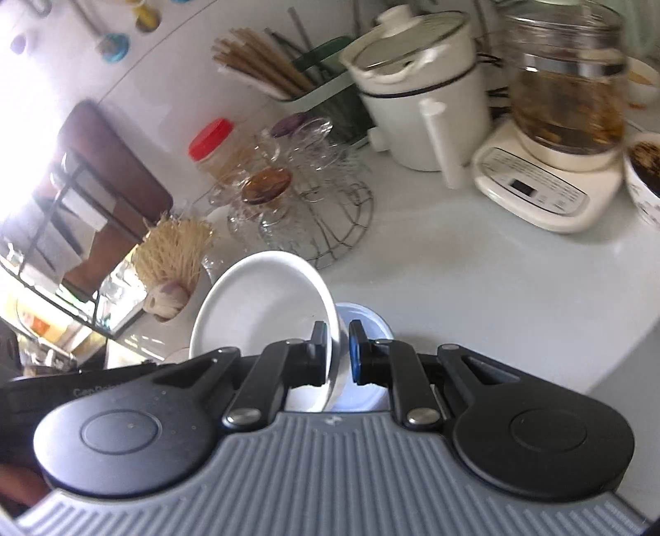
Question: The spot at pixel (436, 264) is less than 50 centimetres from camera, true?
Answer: yes

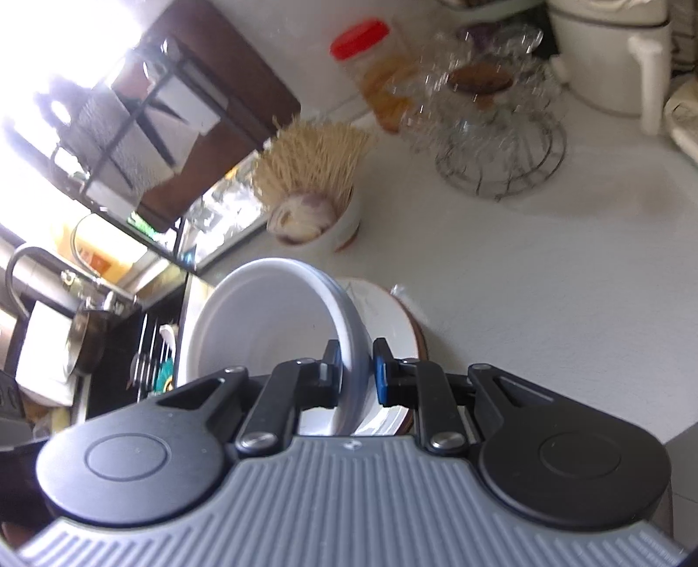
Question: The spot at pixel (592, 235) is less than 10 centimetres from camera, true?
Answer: no

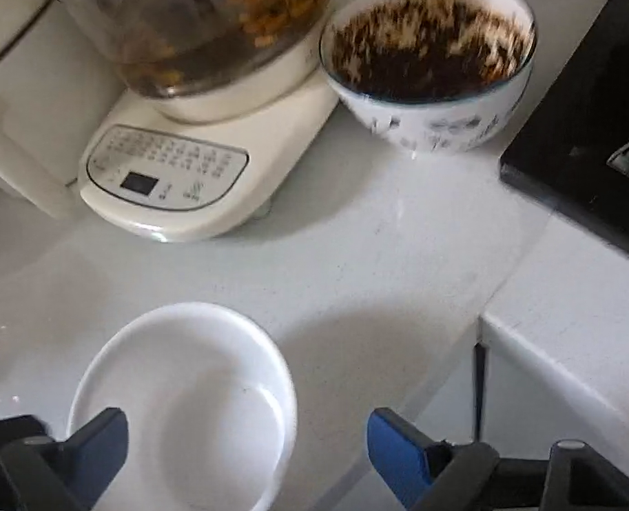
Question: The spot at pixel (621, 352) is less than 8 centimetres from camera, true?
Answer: no

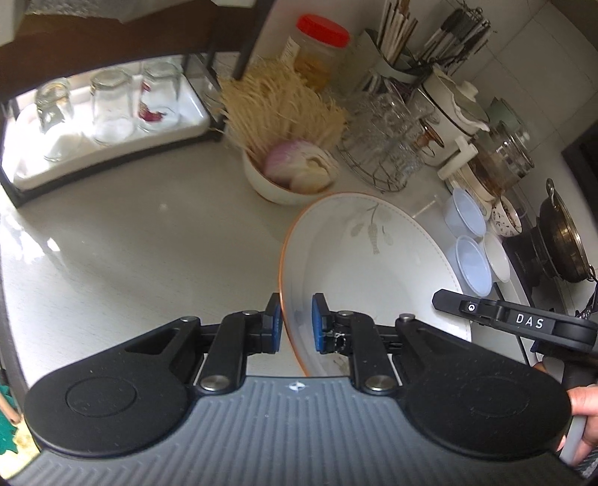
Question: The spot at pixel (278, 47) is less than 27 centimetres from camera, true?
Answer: no

